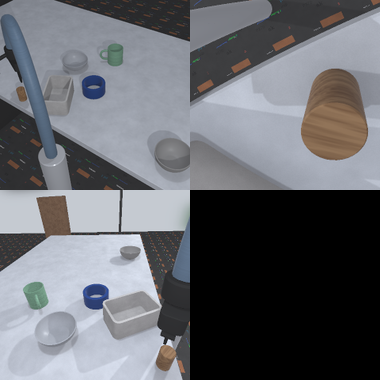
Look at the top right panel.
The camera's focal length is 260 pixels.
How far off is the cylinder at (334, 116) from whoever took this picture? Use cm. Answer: 12.0 centimeters
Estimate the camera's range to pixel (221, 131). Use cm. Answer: 20.6 centimeters
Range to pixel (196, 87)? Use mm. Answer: 1301 millimeters
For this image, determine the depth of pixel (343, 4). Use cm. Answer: 101.3 centimeters
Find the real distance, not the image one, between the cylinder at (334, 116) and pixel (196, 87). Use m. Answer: 1.277 meters
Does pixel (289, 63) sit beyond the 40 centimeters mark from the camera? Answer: No
